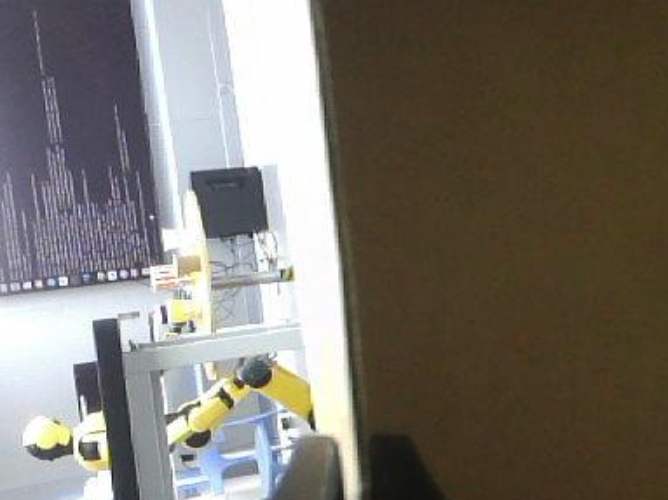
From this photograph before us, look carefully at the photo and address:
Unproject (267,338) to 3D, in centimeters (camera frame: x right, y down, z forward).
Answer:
(-17.1, 23.1, 222.3)

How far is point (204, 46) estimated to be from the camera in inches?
230.44

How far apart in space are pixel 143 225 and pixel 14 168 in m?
0.866

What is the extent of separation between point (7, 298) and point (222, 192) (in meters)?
1.517

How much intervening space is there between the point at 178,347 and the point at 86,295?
12.816 feet

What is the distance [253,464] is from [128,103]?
2492 millimetres

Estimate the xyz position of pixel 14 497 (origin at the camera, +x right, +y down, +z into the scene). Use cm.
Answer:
(-203.5, 158.6, 555.8)

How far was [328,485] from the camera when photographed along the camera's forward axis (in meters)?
0.100

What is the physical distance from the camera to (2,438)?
5.553 m

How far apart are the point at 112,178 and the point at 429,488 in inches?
230.04

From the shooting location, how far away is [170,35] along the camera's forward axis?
5.809 meters

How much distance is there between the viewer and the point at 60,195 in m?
5.660

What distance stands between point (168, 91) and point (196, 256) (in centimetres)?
238.2

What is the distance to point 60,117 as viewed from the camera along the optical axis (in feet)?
18.587

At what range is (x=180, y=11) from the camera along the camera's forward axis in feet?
19.113

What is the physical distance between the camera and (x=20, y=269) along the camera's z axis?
5600 mm

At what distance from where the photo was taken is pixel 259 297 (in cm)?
554.3

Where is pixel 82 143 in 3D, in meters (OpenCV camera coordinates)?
(-1.631, -0.691, 5.696)
